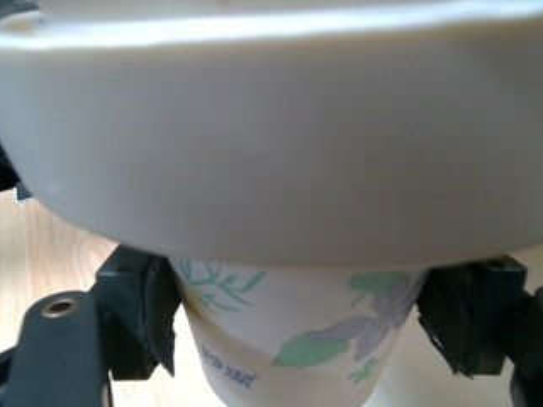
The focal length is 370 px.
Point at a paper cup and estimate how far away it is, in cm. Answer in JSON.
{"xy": [296, 328], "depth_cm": 6.7}
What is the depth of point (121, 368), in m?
0.07
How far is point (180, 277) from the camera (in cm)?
7.5
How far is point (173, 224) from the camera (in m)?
0.05
